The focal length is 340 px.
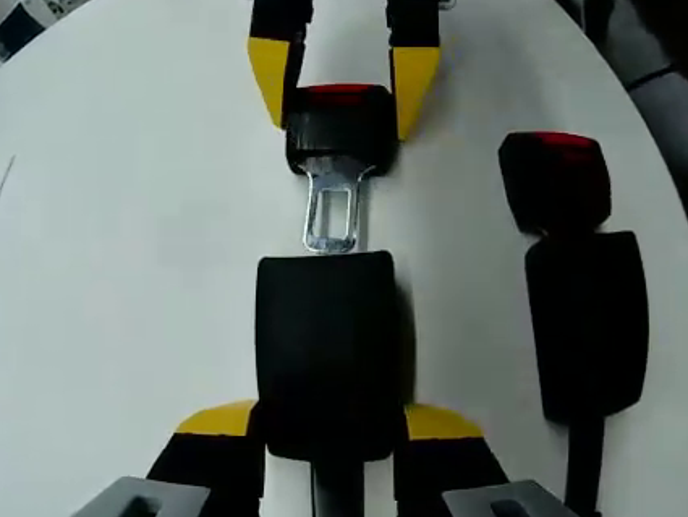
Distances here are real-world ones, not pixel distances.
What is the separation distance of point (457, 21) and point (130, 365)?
1.019 ft

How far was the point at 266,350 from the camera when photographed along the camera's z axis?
11.3 centimetres

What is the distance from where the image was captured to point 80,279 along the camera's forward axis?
162 millimetres

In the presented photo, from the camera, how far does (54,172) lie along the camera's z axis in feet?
0.642

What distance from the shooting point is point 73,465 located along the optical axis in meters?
0.124

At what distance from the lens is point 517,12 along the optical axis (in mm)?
208

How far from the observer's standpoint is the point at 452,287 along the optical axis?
0.472ft

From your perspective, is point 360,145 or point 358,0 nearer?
point 360,145

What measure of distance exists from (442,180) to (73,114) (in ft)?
1.024

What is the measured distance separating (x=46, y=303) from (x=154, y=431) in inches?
4.64

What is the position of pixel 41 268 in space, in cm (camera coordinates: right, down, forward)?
(-20.7, 1.1, 16.8)

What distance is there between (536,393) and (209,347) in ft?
0.485

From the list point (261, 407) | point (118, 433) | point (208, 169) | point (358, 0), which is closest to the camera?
point (261, 407)

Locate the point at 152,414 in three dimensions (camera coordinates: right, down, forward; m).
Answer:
(-0.091, 0.077, 0.135)

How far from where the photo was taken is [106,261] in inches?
6.44

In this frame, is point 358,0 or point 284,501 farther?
point 358,0

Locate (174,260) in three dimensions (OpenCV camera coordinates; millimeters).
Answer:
(-87, 2, 160)

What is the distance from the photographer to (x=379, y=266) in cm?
12.0

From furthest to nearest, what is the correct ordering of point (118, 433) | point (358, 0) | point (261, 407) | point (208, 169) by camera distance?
point (358, 0) > point (208, 169) > point (118, 433) > point (261, 407)

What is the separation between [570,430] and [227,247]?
176mm

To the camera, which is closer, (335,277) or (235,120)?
(335,277)

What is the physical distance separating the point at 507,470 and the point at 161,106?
29.6 cm

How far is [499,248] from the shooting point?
14.7 centimetres
